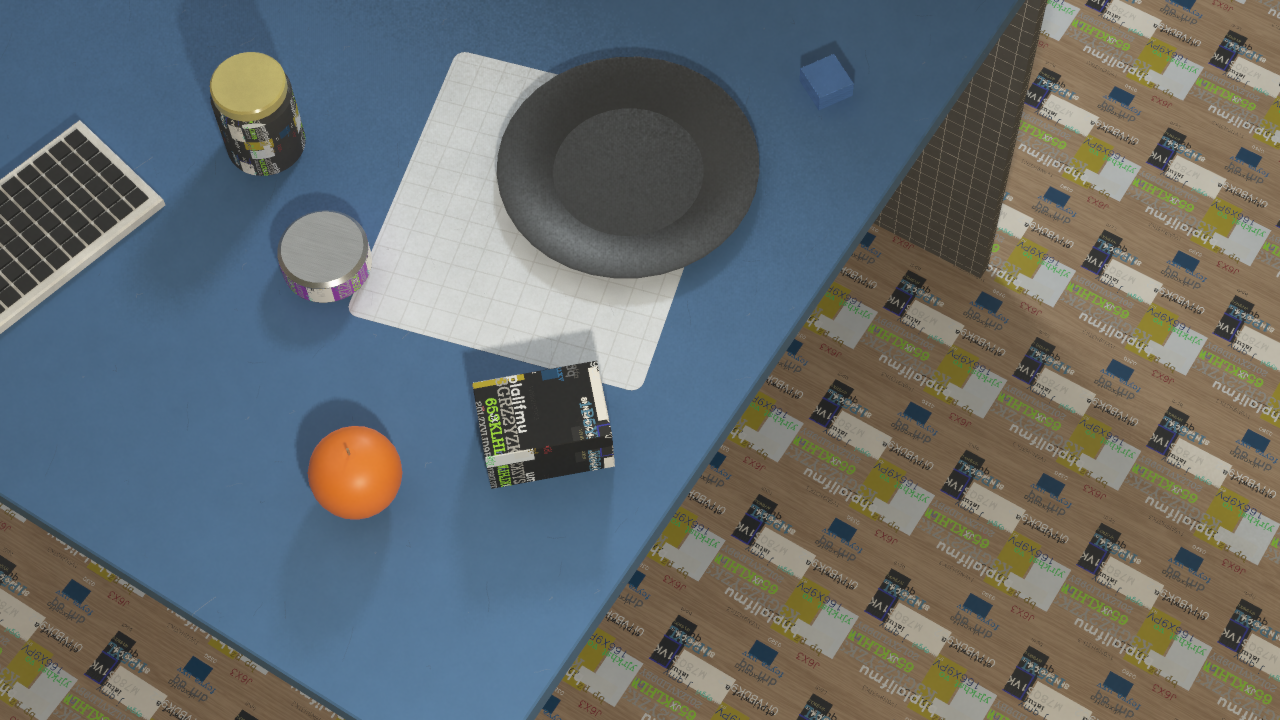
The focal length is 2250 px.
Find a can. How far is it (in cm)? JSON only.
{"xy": [324, 256], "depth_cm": 209.0}
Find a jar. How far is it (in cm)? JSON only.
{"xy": [257, 114], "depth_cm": 208.4}
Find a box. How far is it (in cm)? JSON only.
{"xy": [544, 424], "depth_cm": 197.0}
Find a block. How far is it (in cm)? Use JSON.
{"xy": [826, 82], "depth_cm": 218.3}
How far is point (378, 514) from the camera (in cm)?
200.6
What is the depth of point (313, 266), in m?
2.086
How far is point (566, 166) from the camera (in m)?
2.167
